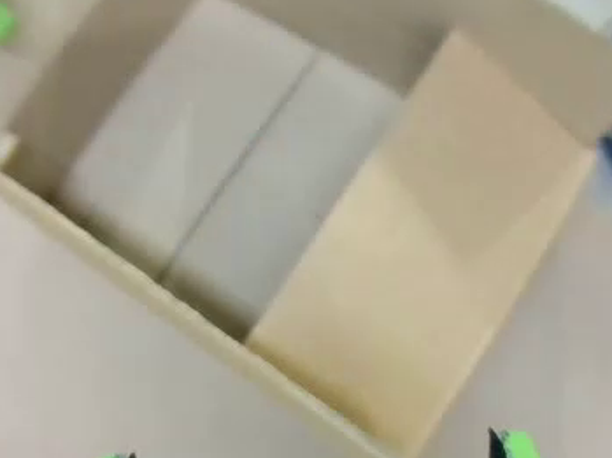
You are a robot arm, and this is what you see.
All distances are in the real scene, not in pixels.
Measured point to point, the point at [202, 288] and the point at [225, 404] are 9.2 centimetres apart.
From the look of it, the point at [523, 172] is 38.0 centimetres from the camera.
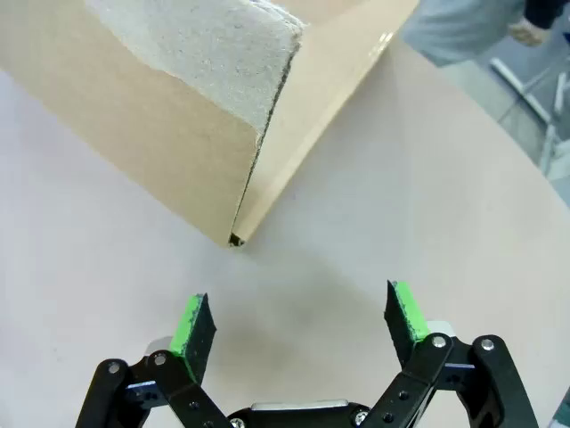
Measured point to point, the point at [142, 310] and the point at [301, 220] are 14.7 centimetres apart.
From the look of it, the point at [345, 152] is 26.5 centimetres from the camera.
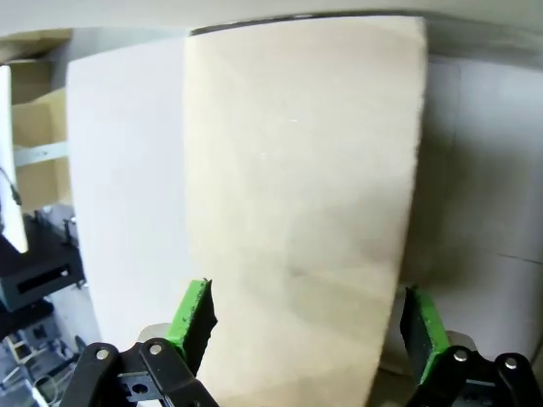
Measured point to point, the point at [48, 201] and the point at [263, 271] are 182.2 centimetres apart.
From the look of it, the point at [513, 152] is 17.9 centimetres from the camera.
